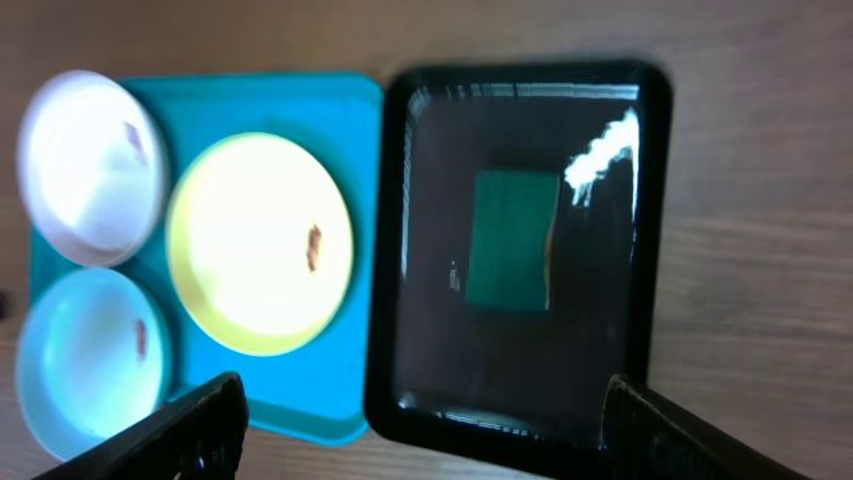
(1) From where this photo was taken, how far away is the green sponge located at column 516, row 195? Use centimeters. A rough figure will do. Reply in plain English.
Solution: In this image, the depth of the green sponge located at column 516, row 195 is roughly 29 centimeters.
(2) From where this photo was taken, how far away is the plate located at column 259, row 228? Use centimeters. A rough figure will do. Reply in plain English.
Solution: In this image, the depth of the plate located at column 259, row 228 is roughly 38 centimeters.
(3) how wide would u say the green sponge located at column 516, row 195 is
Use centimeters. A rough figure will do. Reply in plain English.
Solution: The span of the green sponge located at column 516, row 195 from edge to edge is 5 centimeters.
